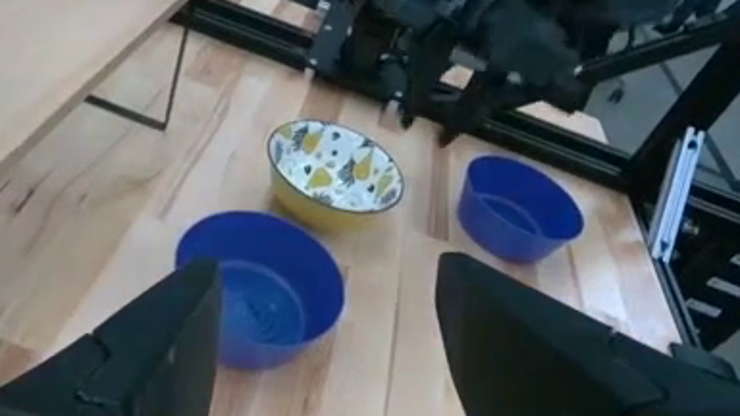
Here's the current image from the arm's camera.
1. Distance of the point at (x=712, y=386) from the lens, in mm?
69 millimeters.
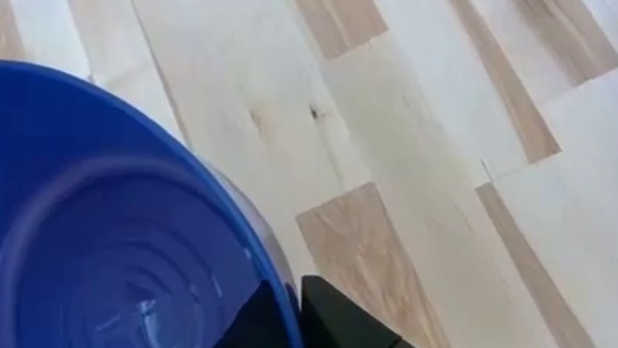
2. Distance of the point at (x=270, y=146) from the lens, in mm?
298 millimeters.
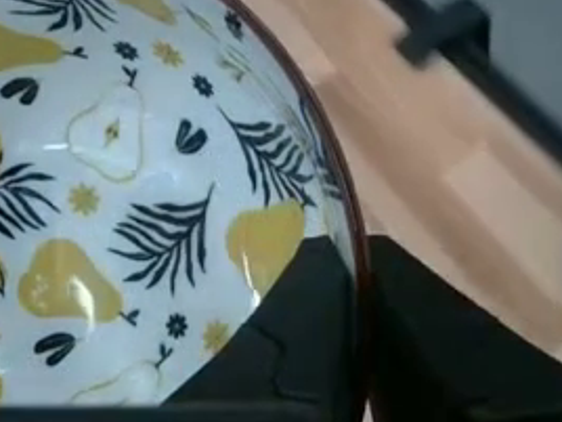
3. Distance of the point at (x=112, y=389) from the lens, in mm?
153 millimeters.
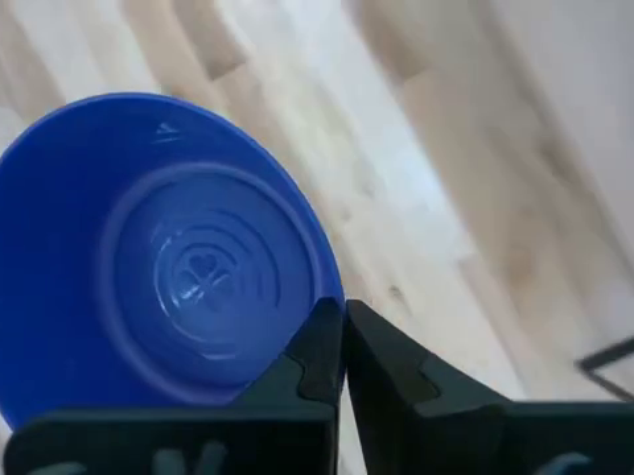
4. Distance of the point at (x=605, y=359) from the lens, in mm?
332 millimeters.
